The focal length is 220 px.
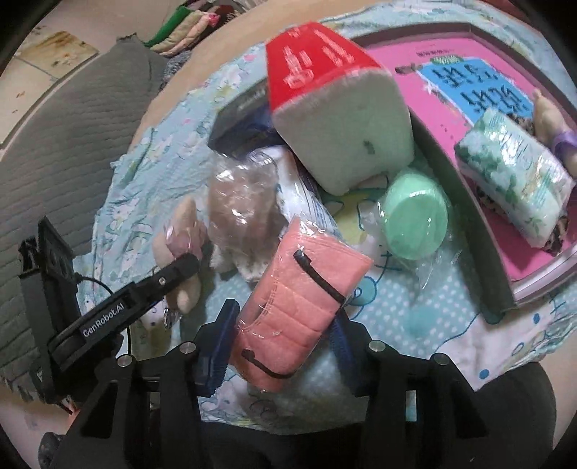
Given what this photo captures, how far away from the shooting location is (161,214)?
0.31 m

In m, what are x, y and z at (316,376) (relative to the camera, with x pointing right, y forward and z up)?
(0.021, 0.131, -0.087)

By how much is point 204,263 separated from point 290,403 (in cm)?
15.5

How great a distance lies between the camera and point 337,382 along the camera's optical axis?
124 millimetres

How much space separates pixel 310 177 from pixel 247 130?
0.242ft

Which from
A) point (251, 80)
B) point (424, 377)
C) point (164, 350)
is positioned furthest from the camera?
point (251, 80)

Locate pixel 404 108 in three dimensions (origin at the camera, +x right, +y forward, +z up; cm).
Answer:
(6.8, 9.6, 7.9)

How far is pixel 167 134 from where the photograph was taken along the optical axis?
1.418 feet

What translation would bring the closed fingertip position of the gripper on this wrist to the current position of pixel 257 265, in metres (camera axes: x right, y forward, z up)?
(-0.021, 0.035, 0.023)

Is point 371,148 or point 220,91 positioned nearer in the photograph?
point 371,148

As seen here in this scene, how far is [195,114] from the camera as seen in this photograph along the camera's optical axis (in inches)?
15.10

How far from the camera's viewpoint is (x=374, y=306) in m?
0.13

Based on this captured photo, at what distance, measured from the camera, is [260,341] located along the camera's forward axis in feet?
0.34

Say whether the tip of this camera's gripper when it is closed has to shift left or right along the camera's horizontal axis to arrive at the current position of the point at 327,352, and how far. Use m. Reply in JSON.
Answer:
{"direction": "right", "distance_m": 0.027}

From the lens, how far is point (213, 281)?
20.3cm

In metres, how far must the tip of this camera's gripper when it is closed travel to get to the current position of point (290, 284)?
0.03

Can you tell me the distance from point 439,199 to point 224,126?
18.1 cm

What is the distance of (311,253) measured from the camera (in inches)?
4.08

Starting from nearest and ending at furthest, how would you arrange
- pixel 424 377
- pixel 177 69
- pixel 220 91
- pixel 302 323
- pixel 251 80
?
1. pixel 424 377
2. pixel 302 323
3. pixel 251 80
4. pixel 220 91
5. pixel 177 69

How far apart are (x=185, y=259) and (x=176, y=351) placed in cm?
11.0

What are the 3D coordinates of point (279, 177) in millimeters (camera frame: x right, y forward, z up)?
(-3, 143, 46)

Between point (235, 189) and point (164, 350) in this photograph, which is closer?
point (235, 189)

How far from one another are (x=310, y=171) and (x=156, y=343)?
258mm

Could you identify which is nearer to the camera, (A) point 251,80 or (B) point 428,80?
(B) point 428,80

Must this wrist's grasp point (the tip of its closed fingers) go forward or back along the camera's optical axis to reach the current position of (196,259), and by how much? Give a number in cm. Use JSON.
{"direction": "forward", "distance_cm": 4.8}

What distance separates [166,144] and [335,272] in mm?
486

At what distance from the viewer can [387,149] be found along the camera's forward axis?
0.415 ft
